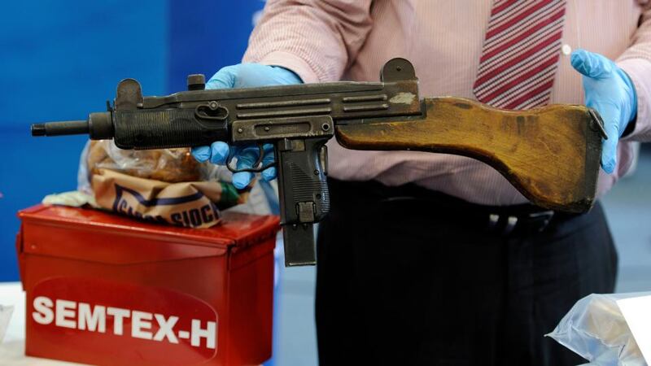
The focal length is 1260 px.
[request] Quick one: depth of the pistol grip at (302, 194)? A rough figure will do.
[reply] Roughly 147 centimetres
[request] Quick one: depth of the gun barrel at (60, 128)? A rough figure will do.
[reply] Roughly 138 centimetres
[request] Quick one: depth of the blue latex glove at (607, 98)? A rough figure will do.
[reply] Roughly 152 centimetres
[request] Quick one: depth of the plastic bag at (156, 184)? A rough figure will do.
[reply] Roughly 163 centimetres
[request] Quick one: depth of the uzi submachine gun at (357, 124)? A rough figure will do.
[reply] Roughly 144 centimetres
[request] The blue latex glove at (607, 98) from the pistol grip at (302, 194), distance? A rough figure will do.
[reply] Roughly 39 centimetres
